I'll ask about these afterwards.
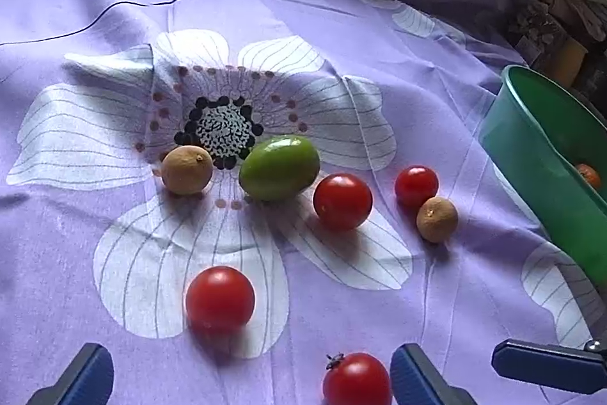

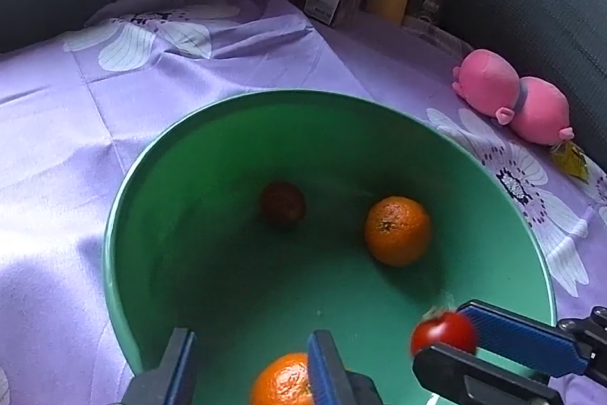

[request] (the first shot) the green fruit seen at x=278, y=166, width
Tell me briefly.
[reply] My estimate is 4.4 centimeters.
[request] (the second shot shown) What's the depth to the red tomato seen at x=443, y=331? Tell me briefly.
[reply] Depth: 12.5 centimeters.
